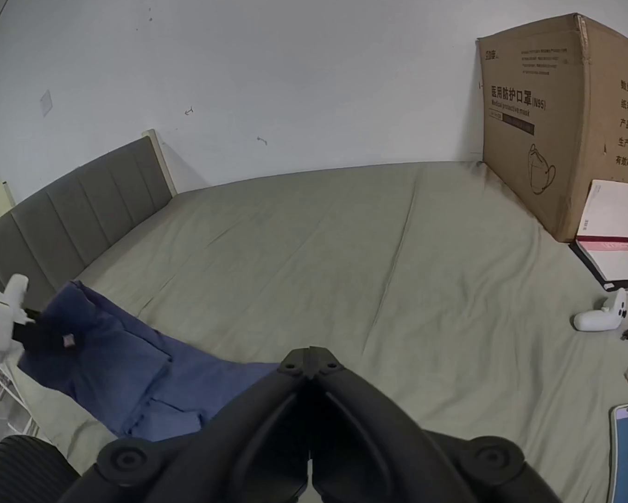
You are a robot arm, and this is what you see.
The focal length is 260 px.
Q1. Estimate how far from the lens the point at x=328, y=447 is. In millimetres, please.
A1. 77 mm or so.

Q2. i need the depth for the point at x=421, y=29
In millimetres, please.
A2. About 679 mm from the camera.

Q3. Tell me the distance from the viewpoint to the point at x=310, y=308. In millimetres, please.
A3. I'd estimate 434 mm.

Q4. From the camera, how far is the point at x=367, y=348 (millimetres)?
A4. 348 mm or so.

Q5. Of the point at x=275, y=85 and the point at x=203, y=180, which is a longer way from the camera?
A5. The point at x=203, y=180 lies farther out.

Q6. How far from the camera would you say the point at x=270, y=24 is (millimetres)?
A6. It's about 761 mm away.

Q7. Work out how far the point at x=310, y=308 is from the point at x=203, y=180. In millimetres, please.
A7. They're about 1082 mm apart.

